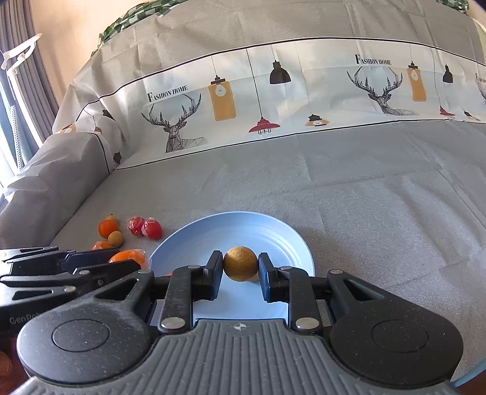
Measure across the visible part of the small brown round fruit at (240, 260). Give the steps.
Physical size ≈ 2.2 cm
Endpoints: (240, 246), (241, 281)
Size in the image = sqrt((241 - 240)^2 + (281 - 246)^2) = 35 px
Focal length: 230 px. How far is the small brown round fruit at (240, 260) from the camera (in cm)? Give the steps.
Depth = focal length * physical size / size in the image = 230 * 2.2 / 35 = 14.5 cm
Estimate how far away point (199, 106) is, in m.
0.592
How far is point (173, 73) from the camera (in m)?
0.552
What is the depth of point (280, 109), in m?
0.567
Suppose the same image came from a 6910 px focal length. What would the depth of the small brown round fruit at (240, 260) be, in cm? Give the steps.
Depth = focal length * physical size / size in the image = 6910 * 2.2 / 35 = 434.3 cm
